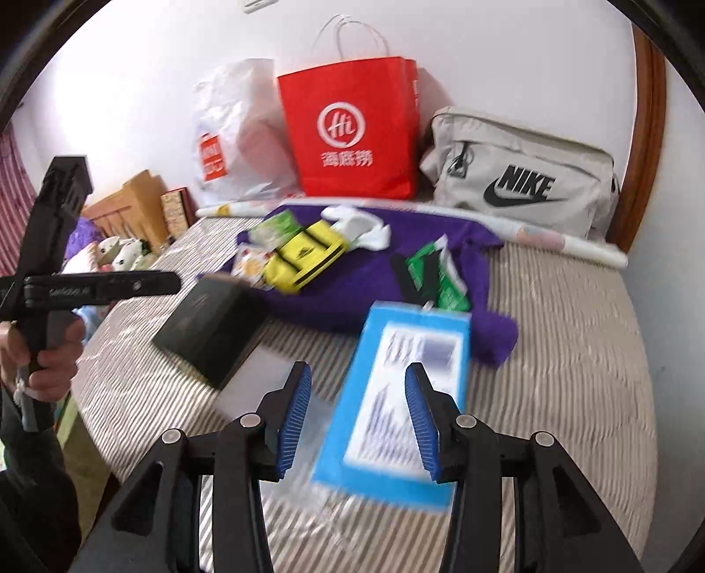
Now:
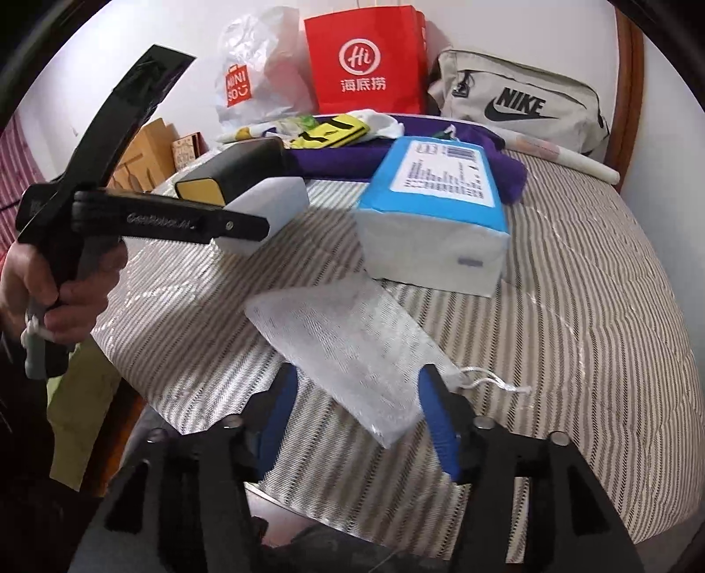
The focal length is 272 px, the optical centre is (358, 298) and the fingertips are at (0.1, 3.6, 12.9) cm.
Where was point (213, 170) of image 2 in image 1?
[184, 343]
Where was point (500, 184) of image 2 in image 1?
[483, 354]
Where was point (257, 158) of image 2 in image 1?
[225, 318]
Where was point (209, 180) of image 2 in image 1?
[181, 356]
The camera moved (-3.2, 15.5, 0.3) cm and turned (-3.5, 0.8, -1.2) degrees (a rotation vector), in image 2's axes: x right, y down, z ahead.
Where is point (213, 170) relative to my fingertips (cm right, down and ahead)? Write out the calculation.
In image 1: (184, 343)
Lens distortion: too large to triangulate
Depth by eye ≈ 22.2 cm
Right of the camera ≈ -14.4 cm
Down from the camera ≈ -12.8 cm
From the fingertips = (right, down, depth) - fingertips = (-14.4, -12.8, 22.2) - (0.1, 3.6, 12.9) = (-14.5, -16.4, 9.3) cm
Between the fingers? no
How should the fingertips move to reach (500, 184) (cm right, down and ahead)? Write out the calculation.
In image 1: (483, 354)
Lens distortion: too large to triangulate
Depth by eye ≈ 23.5 cm
Right of the camera ≈ 14.7 cm
Down from the camera ≈ -11.9 cm
From the fingertips = (right, down, depth) - fingertips = (14.7, -11.9, 23.5) - (0.1, 3.6, 12.9) = (14.6, -15.5, 10.6) cm
Between the fingers? no
